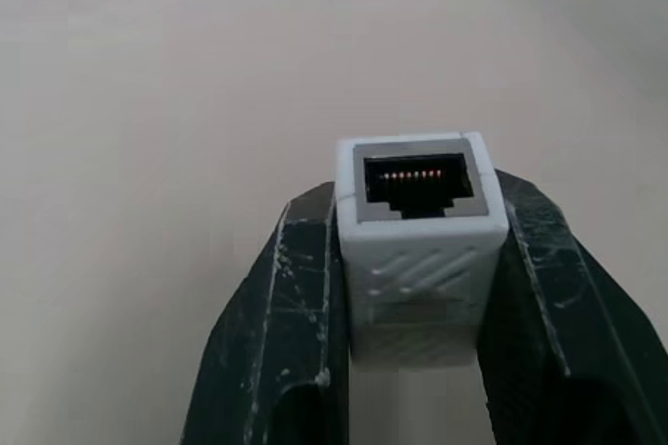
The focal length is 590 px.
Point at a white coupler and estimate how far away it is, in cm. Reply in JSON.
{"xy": [414, 234], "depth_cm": 6.9}
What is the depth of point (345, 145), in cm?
8.3
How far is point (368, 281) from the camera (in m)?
0.073
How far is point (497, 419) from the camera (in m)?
0.070
